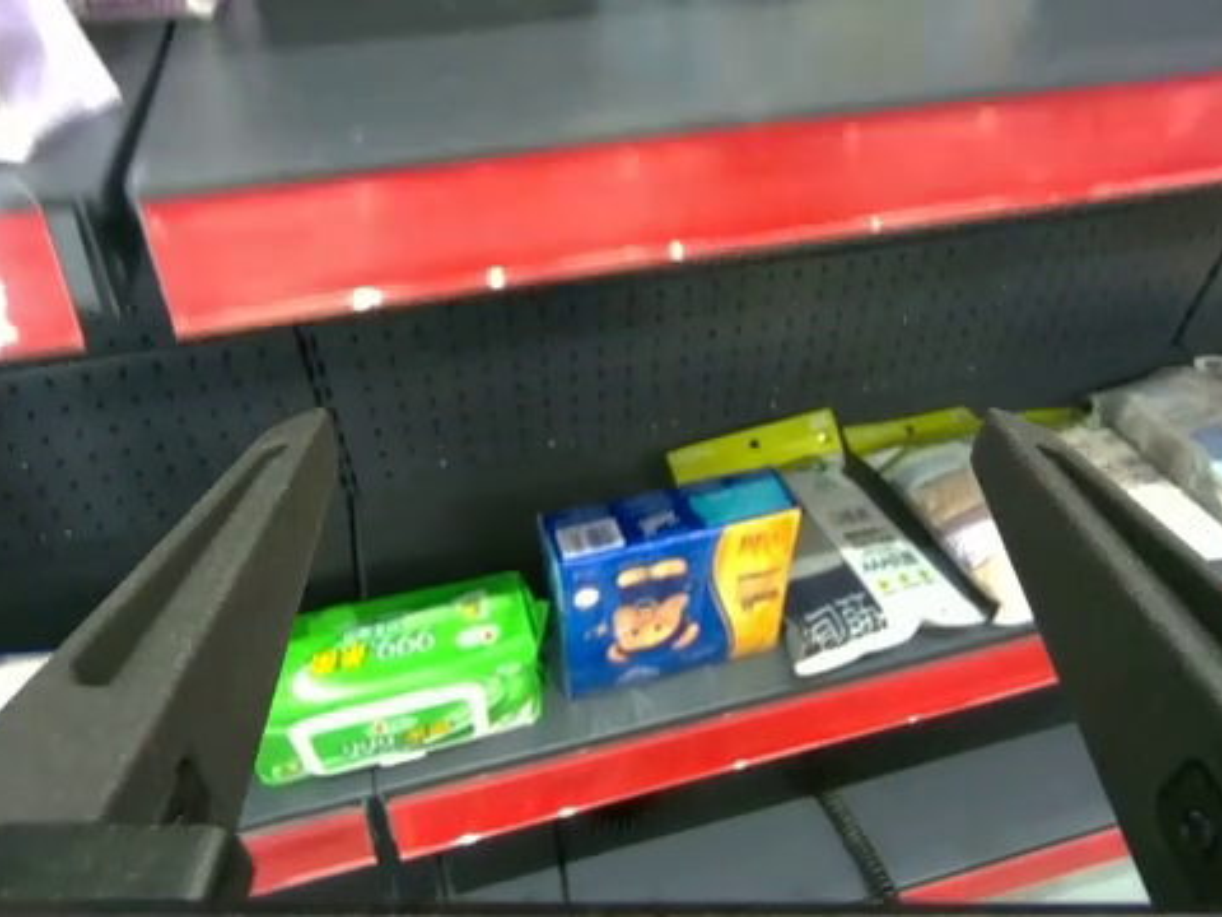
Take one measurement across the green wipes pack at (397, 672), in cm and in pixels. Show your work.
Actual span ≈ 10.5 cm
Opposite edges: (383, 599), (414, 757)
Span in the image = √((414 - 383)² + (757 - 599)²) = 161 px
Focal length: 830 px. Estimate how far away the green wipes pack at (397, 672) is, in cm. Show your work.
Distance from the camera = focal length × actual span / span in the image = 830 × 10.5 / 161 = 54.1 cm
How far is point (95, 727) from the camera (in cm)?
7.4
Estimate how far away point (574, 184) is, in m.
0.271
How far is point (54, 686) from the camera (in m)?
0.079
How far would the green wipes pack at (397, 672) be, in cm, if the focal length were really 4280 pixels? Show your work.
Distance from the camera = focal length × actual span / span in the image = 4280 × 10.5 / 161 = 279.1 cm
